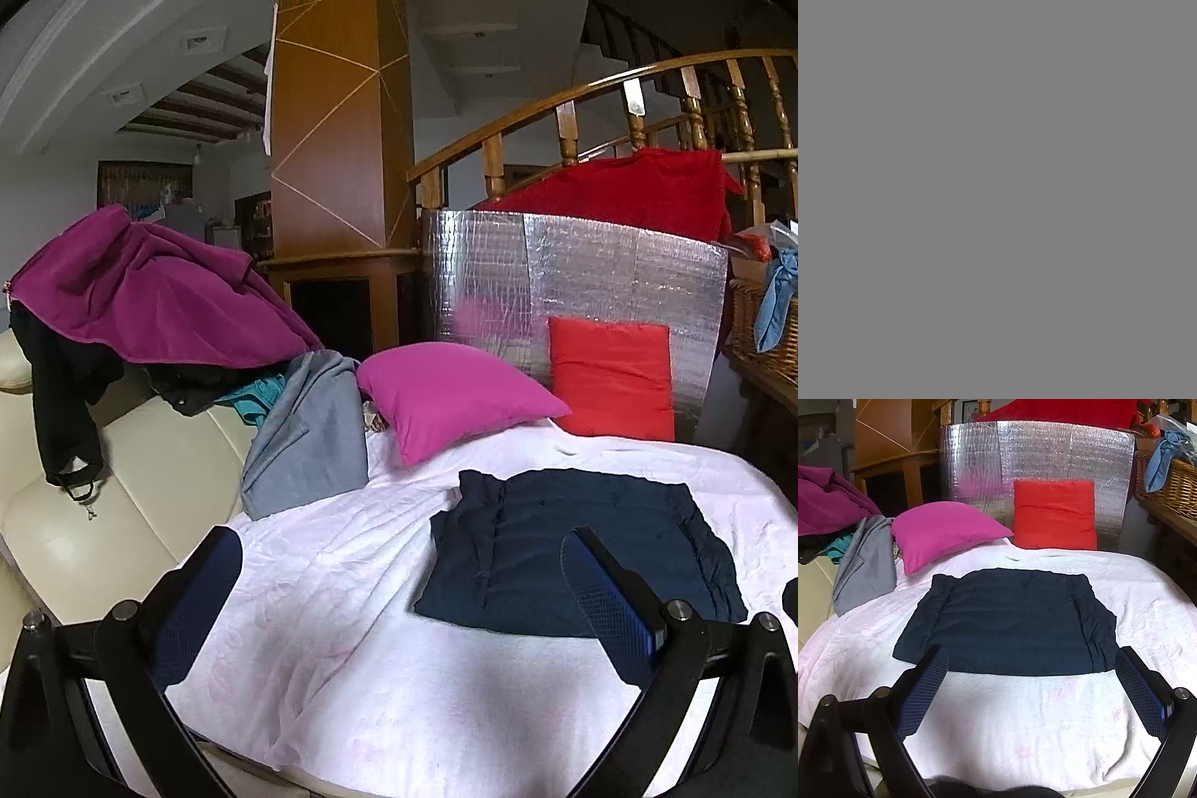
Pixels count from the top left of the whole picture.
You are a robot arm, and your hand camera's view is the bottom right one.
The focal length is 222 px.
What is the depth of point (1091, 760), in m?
0.281
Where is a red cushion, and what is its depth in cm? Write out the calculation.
Location: (1055, 515)
Edge pixels: (1013, 514), (1094, 515)
Span in pixels = √((1094 - 1013)² + (515 - 514)²) = 81 px
Actual span ≈ 39.2 cm
Distance = focal length · actual span / span in pixels = 222 · 39.2 / 81 = 107.4 cm
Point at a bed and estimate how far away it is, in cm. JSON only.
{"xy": [1033, 719], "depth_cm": 34.9}
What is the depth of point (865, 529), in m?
0.674
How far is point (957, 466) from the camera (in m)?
1.007
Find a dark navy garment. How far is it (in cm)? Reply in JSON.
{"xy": [1008, 621], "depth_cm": 47.0}
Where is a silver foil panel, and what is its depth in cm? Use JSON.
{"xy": [1037, 455], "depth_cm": 97.5}
